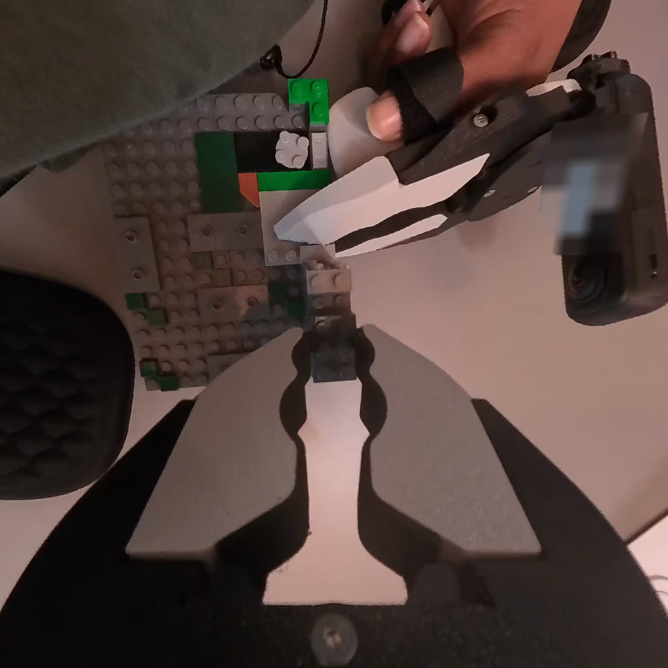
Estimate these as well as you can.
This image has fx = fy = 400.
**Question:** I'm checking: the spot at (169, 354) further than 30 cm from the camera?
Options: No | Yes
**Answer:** No

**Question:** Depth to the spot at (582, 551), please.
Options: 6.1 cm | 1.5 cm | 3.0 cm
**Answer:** 6.1 cm

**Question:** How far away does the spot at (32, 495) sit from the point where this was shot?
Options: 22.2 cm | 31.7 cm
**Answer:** 22.2 cm

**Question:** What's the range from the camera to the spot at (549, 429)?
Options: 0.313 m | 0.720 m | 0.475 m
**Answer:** 0.313 m

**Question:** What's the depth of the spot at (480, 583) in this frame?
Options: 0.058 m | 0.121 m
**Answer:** 0.058 m

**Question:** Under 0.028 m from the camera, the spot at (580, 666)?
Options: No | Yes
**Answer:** No

